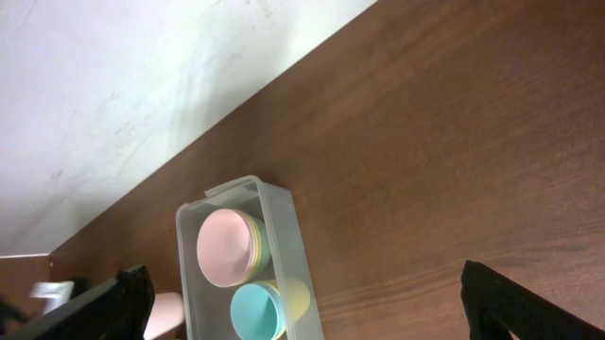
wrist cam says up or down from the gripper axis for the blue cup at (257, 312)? down
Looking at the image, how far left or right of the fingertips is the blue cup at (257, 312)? left by 2.2 inches
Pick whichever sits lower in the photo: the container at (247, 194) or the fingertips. the fingertips
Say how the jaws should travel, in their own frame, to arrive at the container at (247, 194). left by 3.4 inches, down by 6.7 inches, forward by 14.2 inches
